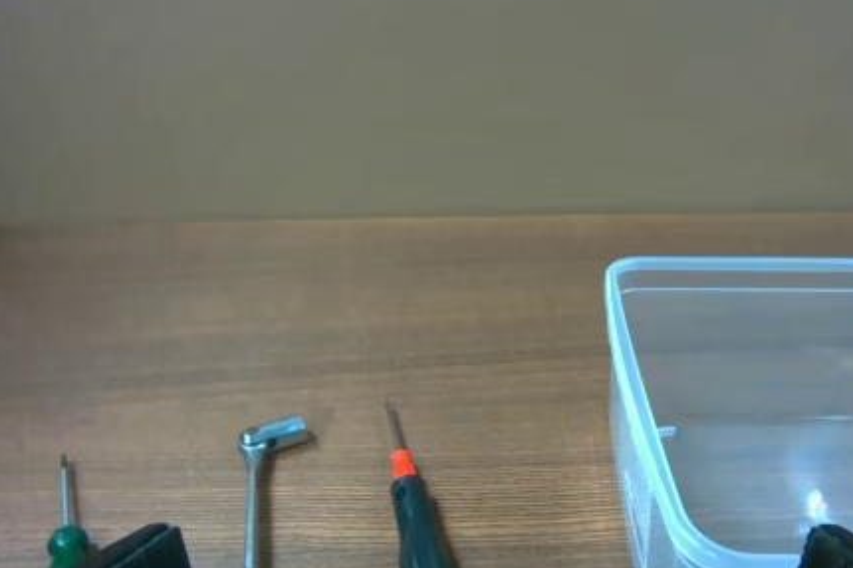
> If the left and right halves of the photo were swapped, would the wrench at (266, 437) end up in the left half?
No.
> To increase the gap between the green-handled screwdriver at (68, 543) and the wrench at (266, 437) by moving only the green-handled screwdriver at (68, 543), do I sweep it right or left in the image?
Left.
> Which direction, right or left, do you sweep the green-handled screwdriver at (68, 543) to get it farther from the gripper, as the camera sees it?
Left.
